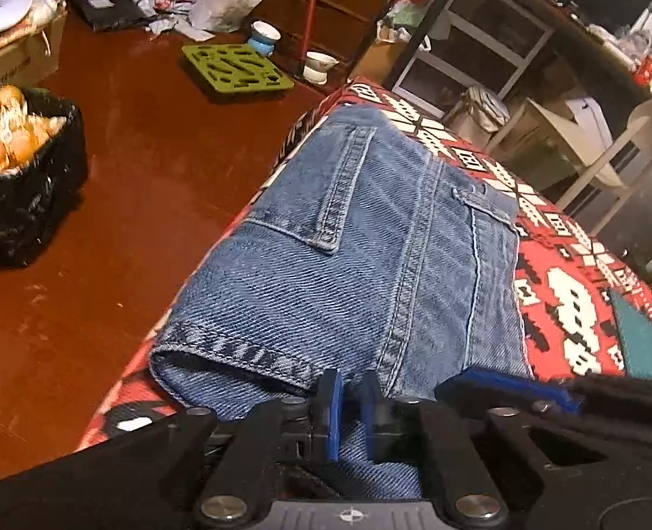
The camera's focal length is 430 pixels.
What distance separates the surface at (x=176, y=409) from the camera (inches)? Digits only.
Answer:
6.0
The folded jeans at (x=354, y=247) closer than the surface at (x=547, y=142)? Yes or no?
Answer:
Yes.
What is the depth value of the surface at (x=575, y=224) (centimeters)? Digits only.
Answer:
46.7
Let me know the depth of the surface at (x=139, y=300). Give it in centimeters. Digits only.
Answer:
71.4
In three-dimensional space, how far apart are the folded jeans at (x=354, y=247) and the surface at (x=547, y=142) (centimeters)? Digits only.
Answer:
152.5
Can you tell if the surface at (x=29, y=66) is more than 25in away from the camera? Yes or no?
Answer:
Yes.
